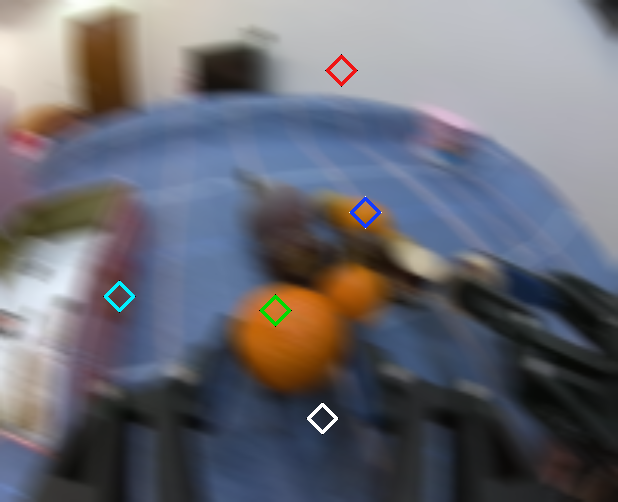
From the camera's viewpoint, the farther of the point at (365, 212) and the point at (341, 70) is the point at (341, 70).
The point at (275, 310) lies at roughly 98 mm from the camera.
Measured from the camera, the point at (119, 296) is 130 mm away.
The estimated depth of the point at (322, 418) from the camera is 108 mm.
